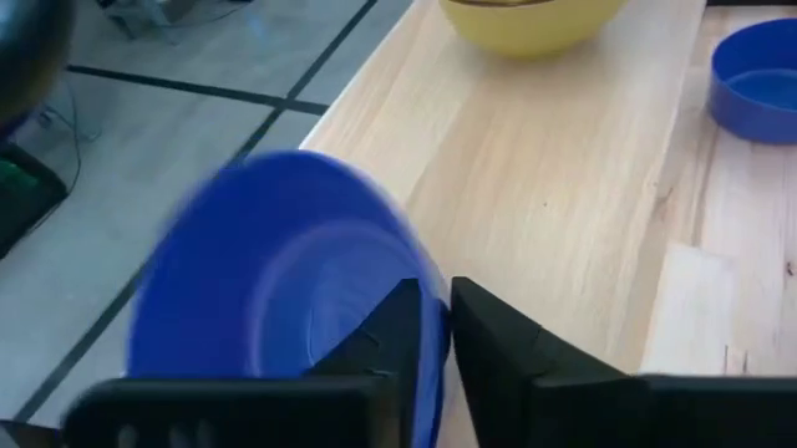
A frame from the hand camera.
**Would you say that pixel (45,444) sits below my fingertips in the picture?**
Yes.

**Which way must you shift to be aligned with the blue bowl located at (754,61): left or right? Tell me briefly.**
Right.

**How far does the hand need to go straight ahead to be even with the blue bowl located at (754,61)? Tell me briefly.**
29.6 centimetres in the pointing direction.

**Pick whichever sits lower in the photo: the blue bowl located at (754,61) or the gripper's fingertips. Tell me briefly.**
In the photo, the gripper's fingertips appear lower than the blue bowl located at (754,61).

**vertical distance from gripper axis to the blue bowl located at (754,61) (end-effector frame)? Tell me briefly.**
Around 7.4 centimetres up, I think.

